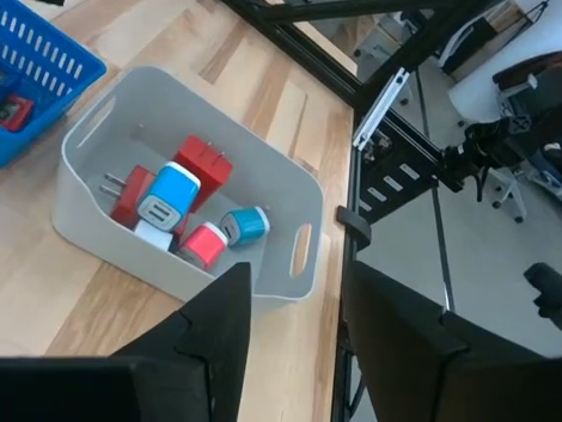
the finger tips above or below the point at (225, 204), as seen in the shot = Below.
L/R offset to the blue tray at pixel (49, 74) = Left: 19.5 centimetres.
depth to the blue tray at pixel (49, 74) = 32.5 centimetres.
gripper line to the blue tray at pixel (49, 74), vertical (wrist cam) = Up: 5.3 centimetres.
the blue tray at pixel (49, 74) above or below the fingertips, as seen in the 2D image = Above.
